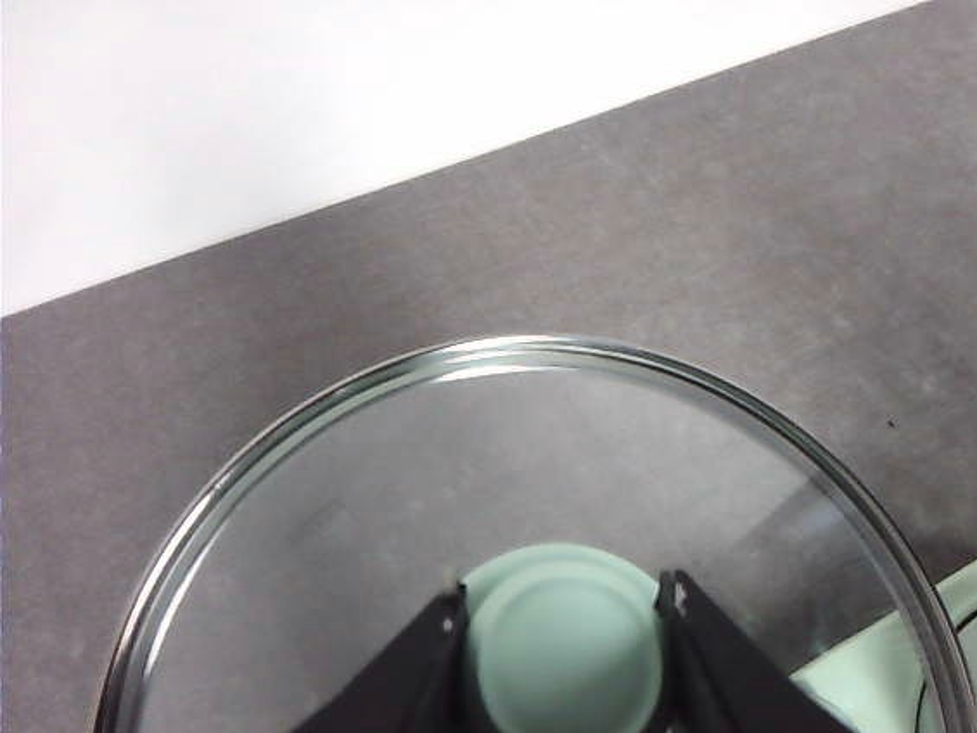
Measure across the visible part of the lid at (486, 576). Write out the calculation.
Actual size ≈ 15.0 cm
Edges: (144, 581), (920, 570)
Size in pixels = √((920 - 144)² + (581 - 570)²) = 776 px
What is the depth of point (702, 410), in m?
0.17
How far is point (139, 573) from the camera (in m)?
0.38
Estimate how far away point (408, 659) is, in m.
0.09
